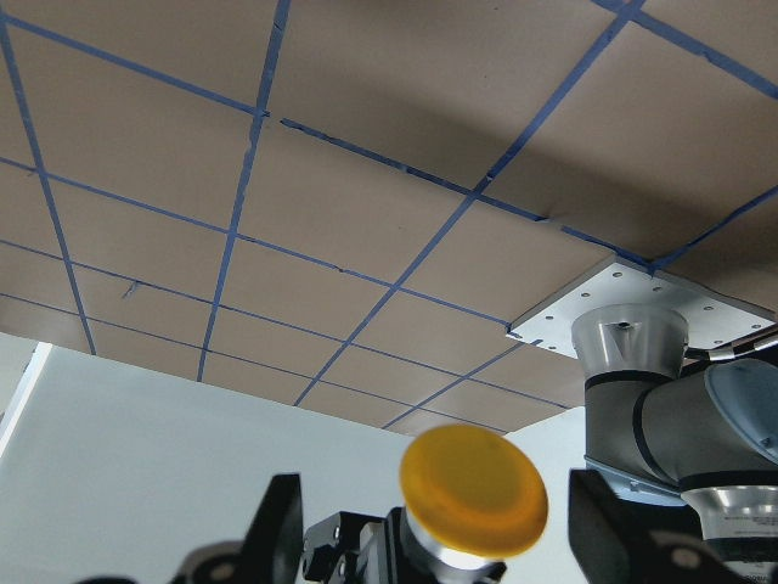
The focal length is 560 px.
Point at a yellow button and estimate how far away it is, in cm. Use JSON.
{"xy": [474, 492], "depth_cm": 21.8}
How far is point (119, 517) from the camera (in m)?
1.493
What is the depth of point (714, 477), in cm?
53.4
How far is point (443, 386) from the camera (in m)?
1.110
